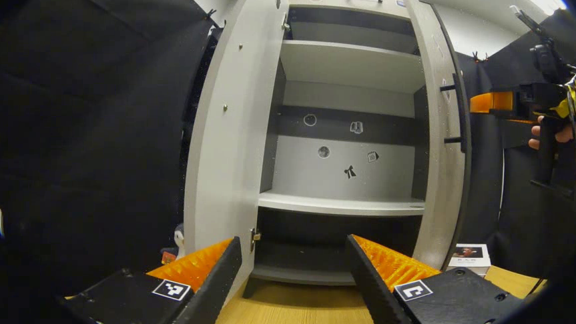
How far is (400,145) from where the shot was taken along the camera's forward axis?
669 mm

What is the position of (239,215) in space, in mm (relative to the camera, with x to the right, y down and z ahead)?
(-74, 93, 310)

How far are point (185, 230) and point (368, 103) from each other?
69.4 cm

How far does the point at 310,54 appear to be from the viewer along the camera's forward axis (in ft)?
1.727

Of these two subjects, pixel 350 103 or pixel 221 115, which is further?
pixel 350 103

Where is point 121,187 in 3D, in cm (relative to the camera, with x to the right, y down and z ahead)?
(-64.3, 12.6, 63.8)

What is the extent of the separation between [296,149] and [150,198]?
68.4 cm

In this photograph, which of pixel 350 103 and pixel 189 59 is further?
pixel 189 59

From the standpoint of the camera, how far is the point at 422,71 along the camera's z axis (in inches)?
19.85

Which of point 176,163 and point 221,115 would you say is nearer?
point 221,115

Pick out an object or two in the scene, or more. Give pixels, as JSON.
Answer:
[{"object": "counter", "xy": [283, 323]}]

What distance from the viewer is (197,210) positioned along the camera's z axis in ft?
0.601

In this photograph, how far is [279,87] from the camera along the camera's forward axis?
1.976ft

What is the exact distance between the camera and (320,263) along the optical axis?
53.8cm

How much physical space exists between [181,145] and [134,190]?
1.280 ft

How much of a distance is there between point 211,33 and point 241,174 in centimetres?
130.6

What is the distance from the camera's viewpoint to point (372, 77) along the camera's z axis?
606 millimetres

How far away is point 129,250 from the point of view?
0.632 meters
